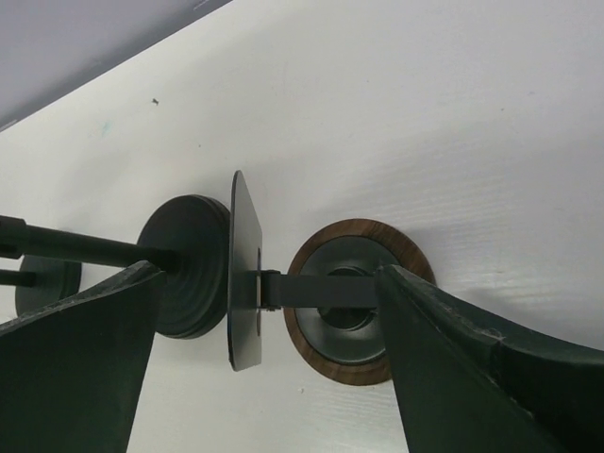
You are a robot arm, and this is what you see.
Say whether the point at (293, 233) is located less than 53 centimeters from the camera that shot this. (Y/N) Y
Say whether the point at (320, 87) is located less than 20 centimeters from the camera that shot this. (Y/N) N
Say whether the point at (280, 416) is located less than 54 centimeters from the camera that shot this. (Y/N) Y
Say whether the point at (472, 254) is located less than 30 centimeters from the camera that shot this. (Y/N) Y
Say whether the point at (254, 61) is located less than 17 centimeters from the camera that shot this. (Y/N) N
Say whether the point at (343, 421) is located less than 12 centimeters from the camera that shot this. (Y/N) N
